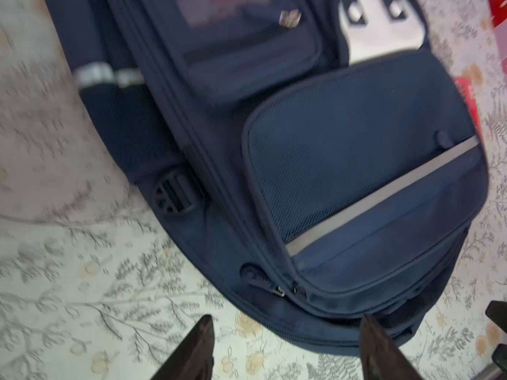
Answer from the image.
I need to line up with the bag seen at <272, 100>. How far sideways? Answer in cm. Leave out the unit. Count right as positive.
-0.9
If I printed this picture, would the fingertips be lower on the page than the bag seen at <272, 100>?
yes
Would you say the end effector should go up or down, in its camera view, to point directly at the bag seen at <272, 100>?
up
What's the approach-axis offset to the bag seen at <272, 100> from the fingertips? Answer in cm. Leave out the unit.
12.9
